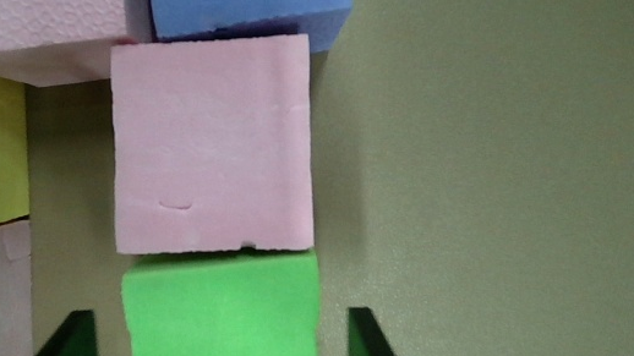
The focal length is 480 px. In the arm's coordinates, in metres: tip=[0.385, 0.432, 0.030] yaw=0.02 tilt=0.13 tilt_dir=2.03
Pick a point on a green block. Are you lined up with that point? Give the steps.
Green block: pixel (223, 344)
Where the gripper would land: (222, 320)
Offset right in the image ≈ 0.003 m
Offset up in the image ≈ 0.002 m
Image right, in the arm's axes = (cos(yaw), sin(yaw)) = (cos(0.02), sin(0.02)) = (1.000, 0.020)
Image up, in the arm's axes = (-sin(yaw), cos(yaw)) = (-0.020, 1.000)
Move = offset right · image right + offset up · image up = 0.003 · (1.000, 0.020) + 0.002 · (-0.020, 1.000) = (0.003, 0.002) m
New position = tip + move = (0.385, 0.432) + (0.003, 0.002) = (0.388, 0.434) m
Length of the move = √(0.003² + 0.002²) = 0.004 m
Lined up (within 0.02 m)? 0.004 < 0.02, so yes
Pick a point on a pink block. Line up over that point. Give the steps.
Pink block: pixel (213, 144)
Where the gripper would land: (222, 320)
Offset right in the image ≈ 0.001 m
Offset up in the image ≈ 0.061 m
Image right, in the arm's axes = (cos(yaw), sin(yaw)) = (cos(0.02), sin(0.02)) = (1.000, 0.020)
Image up, in the arm's axes = (-sin(yaw), cos(yaw)) = (-0.020, 1.000)
Move = offset right · image right + offset up · image up = 0.001 · (1.000, 0.020) + 0.061 · (-0.020, 1.000) = (0.000, 0.061) m
New position = tip + move = (0.385, 0.432) + (0.000, 0.061) = (0.385, 0.493) m
Length of the move = √(0.000² + 0.061²) = 0.061 m
Lined up before moving (within 0.02 m)? 0.061 ≥ 0.02, so no
